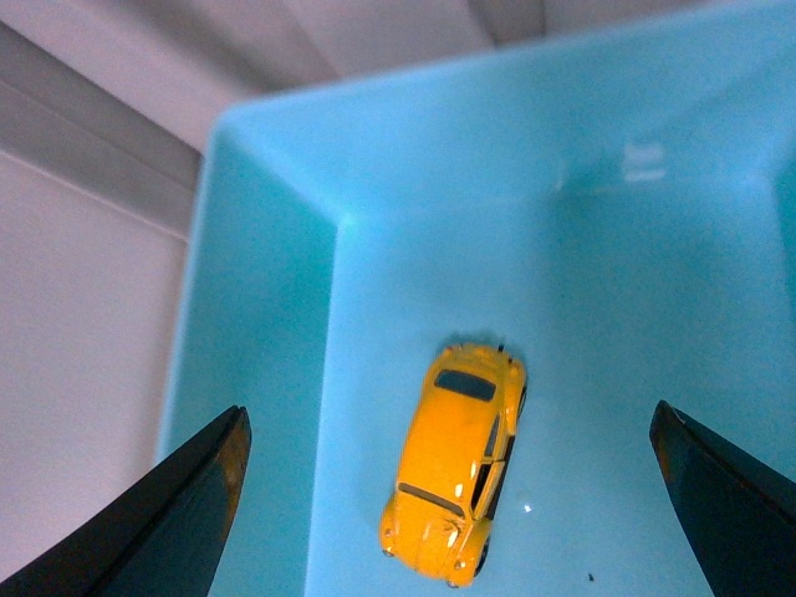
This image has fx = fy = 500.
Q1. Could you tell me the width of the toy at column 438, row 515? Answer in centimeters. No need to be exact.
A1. 5 cm

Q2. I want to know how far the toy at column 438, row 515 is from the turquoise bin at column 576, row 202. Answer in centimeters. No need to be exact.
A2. 17 cm

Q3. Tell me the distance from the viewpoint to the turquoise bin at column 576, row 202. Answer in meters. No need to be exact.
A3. 0.25 m

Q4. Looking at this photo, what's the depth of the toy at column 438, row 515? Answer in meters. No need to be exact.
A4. 0.21 m

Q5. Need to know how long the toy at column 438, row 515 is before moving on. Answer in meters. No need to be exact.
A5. 0.10 m

